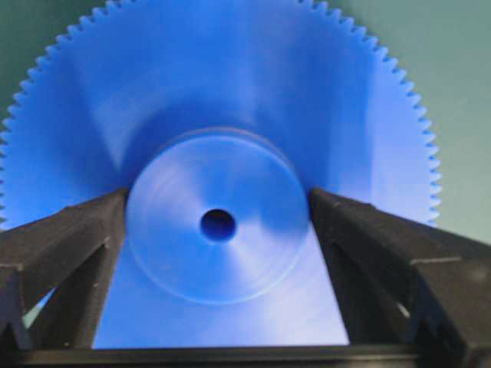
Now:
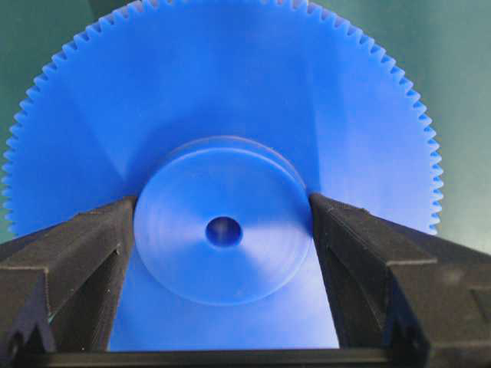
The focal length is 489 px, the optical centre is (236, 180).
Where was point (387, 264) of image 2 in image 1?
on the gripper
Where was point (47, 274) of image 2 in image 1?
on the gripper
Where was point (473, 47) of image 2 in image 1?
out of view
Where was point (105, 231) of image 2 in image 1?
on the gripper
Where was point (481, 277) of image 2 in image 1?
on the gripper
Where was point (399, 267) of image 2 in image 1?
on the gripper
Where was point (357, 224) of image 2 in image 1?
on the gripper
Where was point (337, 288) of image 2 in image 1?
on the gripper
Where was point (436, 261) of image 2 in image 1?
on the gripper
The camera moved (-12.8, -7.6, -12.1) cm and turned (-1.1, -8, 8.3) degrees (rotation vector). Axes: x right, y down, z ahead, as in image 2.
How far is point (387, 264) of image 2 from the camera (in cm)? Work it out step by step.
Match in image 1: it moves with the camera, so can't triangulate
Estimated depth ≈ 9.9 cm
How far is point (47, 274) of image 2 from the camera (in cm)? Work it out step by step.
Match in image 1: it moves with the camera, so can't triangulate
Estimated depth ≈ 9.8 cm
